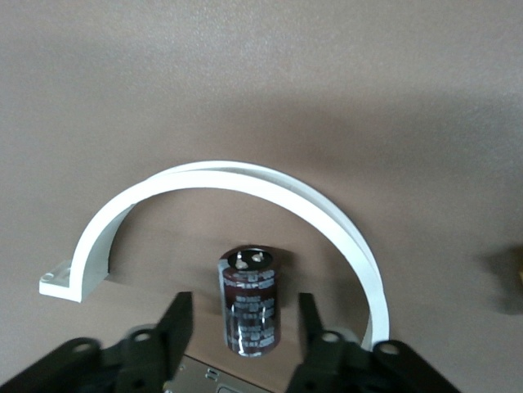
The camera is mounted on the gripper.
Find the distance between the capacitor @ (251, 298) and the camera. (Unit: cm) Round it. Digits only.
14
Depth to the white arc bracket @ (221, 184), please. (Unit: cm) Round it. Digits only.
13
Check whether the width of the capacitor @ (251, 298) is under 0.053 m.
yep
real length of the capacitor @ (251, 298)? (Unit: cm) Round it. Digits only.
5
